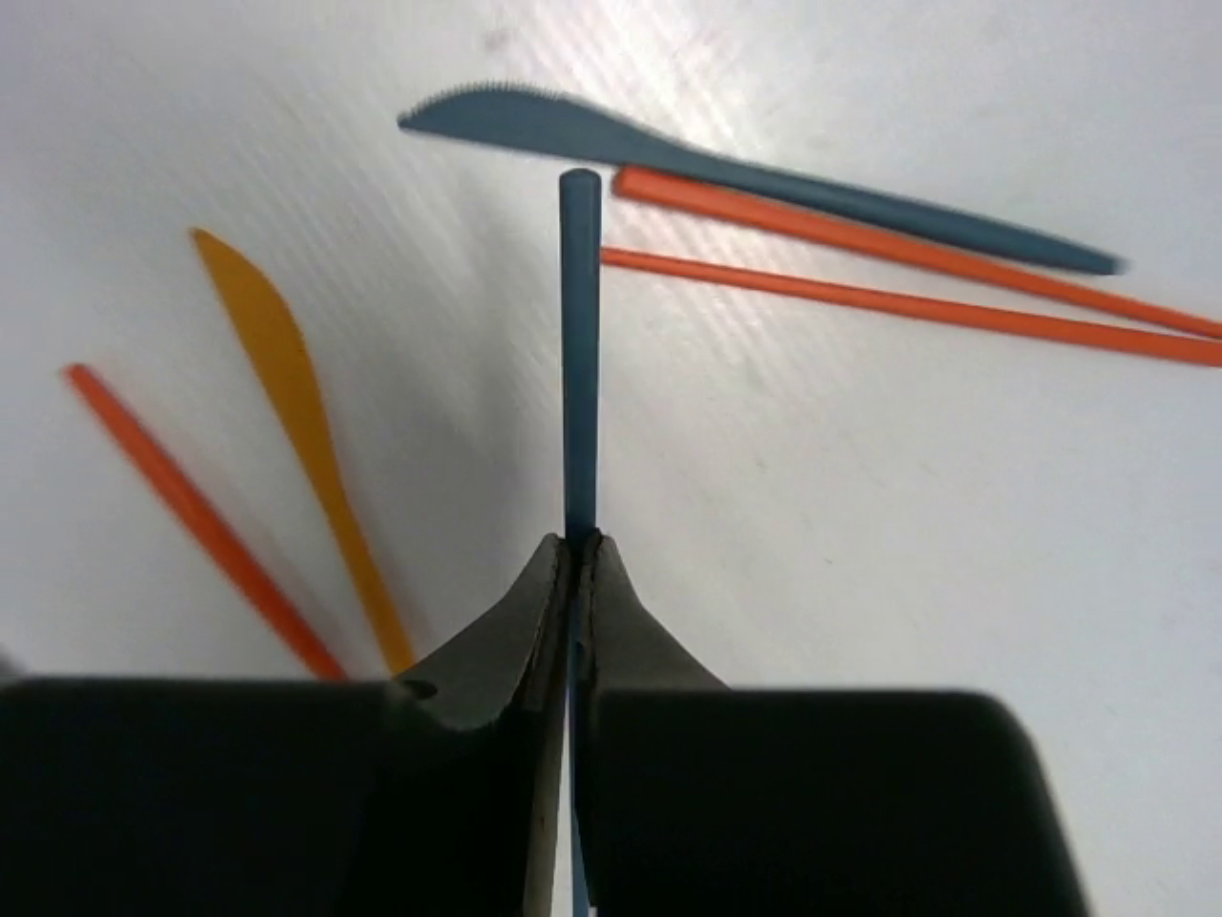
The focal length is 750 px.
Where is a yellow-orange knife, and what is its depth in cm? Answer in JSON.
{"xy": [260, 316], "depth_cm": 18.3}
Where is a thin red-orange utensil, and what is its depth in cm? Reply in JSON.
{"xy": [146, 453], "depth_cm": 19.0}
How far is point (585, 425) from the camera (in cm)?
14.2
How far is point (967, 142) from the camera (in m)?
0.190
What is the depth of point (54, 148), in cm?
16.7
